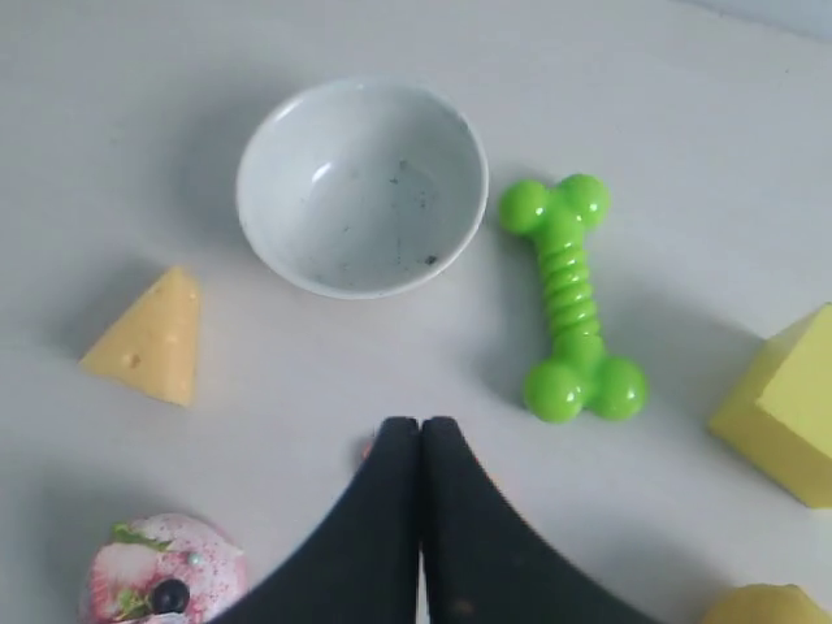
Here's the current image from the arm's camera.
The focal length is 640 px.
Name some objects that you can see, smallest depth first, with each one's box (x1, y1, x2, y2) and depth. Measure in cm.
1. yellow block: [708, 304, 832, 508]; 27.0 cm
2. pink and white round toy: [79, 514, 247, 624]; 27.6 cm
3. green bone toy: [499, 174, 647, 422]; 31.1 cm
4. yellow cheese wedge toy: [81, 266, 200, 406]; 31.9 cm
5. white bowl: [237, 78, 488, 299]; 36.8 cm

